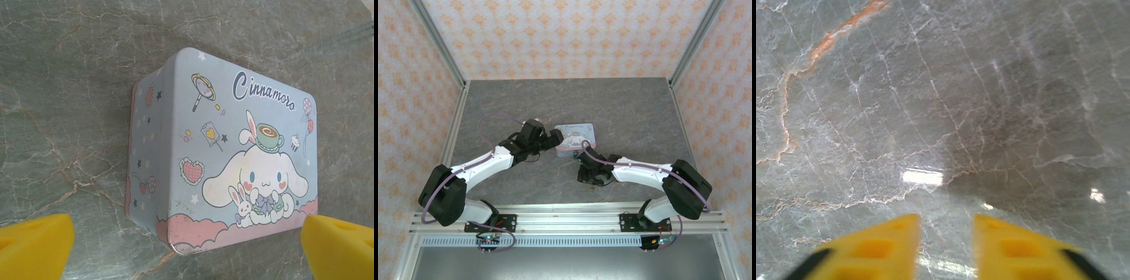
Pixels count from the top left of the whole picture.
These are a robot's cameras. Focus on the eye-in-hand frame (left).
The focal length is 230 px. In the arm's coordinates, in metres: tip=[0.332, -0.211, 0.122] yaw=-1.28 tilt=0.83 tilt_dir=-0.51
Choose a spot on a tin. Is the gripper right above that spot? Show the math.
Tin: pixel (234, 146)
Going straight down, the gripper lands at: (103, 195)
Offset right in the image ≈ 0.067 m
Offset up in the image ≈ 0.036 m
Image right, in the arm's axes = (cos(yaw), sin(yaw)) = (cos(-1.28), sin(-1.28)) = (0.287, -0.958)
Image up, in the arm's axes = (-sin(yaw), cos(yaw)) = (0.958, 0.287)
Move = offset right × image right + offset up × image up = 0.067 × (0.287, -0.958) + 0.036 × (0.958, 0.287) = (0.054, -0.054) m
New position = tip + move = (0.332, -0.211) + (0.054, -0.054) = (0.386, -0.265) m
Length of the move = √(0.054² + (-0.054)²) = 0.076 m
Lined up (within 0.02 m)? 0.076 ≥ 0.02, so no
